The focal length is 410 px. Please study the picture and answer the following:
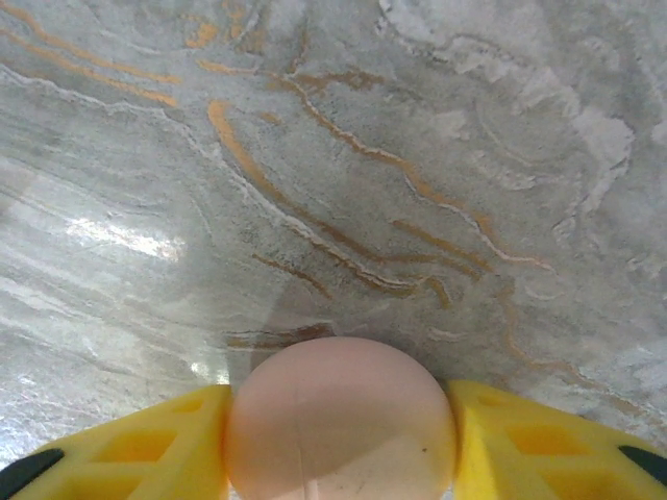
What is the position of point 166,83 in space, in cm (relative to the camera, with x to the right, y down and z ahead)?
(-2.9, -2.9, 6.9)

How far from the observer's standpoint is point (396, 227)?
0.080 m

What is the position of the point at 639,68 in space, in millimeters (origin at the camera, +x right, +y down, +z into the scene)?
(51, -31, 67)

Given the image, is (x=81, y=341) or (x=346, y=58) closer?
(x=346, y=58)

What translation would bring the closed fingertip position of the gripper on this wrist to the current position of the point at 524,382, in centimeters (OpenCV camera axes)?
(4.3, -0.4, 0.1)

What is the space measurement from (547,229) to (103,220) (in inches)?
3.43

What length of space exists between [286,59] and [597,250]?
0.229ft

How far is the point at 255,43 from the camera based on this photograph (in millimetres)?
67

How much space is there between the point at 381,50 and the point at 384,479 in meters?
0.075

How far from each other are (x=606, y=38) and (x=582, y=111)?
1.2cm

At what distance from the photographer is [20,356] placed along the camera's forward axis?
0.307 feet

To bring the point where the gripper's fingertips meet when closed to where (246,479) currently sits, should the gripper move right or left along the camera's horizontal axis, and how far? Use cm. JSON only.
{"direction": "left", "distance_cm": 1.8}

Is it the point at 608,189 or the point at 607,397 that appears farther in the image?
the point at 607,397

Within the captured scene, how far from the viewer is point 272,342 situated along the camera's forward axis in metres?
0.091

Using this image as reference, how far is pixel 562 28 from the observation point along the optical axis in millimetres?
65

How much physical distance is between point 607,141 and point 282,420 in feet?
0.254

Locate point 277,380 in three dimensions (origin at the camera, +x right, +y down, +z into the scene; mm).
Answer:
(-11, 25, 77)

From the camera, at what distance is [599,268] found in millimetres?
82

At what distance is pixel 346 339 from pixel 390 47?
5.4 centimetres

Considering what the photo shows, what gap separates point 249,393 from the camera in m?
0.079

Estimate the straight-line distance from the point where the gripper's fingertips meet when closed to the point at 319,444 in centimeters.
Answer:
2.1

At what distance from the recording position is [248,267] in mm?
83

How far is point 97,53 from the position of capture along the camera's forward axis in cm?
6.8
